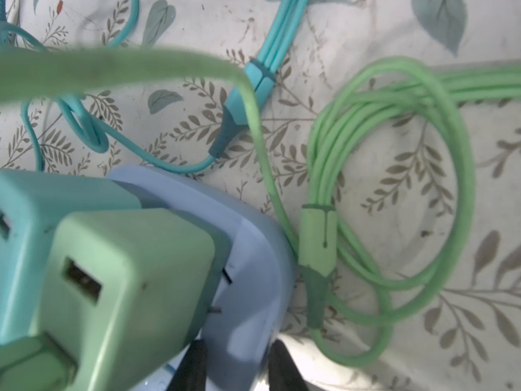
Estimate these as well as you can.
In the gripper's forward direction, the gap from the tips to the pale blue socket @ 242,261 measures 0.9 cm.
